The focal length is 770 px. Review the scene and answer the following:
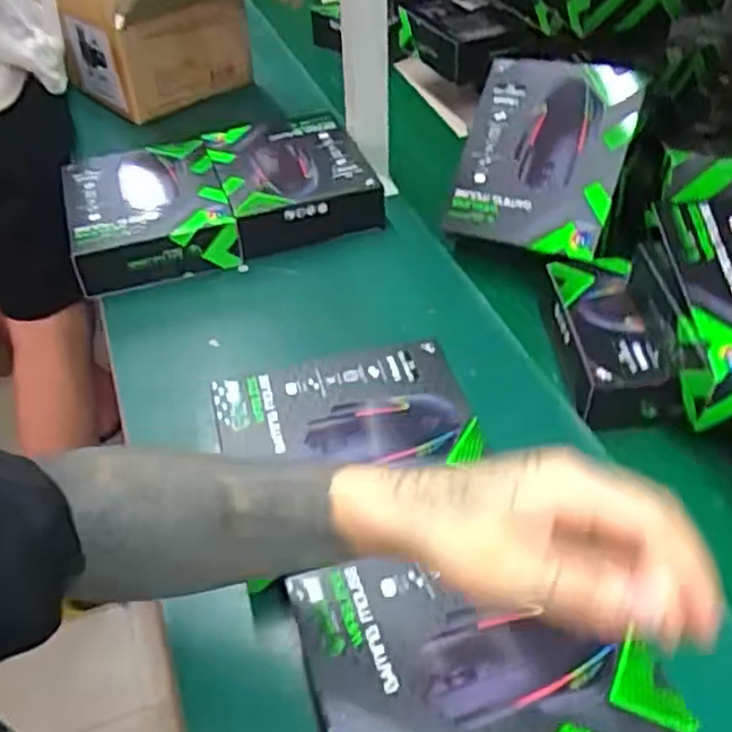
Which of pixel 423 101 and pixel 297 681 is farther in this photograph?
pixel 423 101

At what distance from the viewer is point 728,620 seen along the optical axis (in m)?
0.484

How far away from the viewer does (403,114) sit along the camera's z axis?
3.625 feet

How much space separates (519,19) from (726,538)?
67.8 cm

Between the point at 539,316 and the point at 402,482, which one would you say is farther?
the point at 539,316

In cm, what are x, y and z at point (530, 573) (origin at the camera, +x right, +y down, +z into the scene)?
(6.4, 8.0, 29.7)

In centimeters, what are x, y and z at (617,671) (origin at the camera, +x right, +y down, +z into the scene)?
(13.6, 16.5, 41.4)

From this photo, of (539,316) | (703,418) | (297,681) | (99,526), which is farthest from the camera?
(539,316)

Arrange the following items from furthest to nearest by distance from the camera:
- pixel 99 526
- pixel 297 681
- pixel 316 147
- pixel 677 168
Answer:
pixel 316 147 → pixel 677 168 → pixel 297 681 → pixel 99 526

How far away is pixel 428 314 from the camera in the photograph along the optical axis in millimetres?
717

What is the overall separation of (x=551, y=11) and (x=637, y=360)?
0.504 meters

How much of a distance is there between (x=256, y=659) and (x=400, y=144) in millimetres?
814

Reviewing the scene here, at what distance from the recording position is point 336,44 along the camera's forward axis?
3.840 feet

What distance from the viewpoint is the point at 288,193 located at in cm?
76.7

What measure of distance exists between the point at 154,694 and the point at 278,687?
0.794 meters

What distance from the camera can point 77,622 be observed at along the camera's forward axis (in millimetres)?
1215

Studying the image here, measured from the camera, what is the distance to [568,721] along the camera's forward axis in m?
0.396

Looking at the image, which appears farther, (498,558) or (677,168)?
(677,168)

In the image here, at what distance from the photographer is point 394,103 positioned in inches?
45.22

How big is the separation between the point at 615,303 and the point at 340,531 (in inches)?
15.18

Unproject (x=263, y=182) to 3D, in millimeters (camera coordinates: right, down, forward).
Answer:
(-103, -186, 776)

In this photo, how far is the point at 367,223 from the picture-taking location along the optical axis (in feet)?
2.572

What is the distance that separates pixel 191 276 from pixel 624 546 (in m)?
0.555
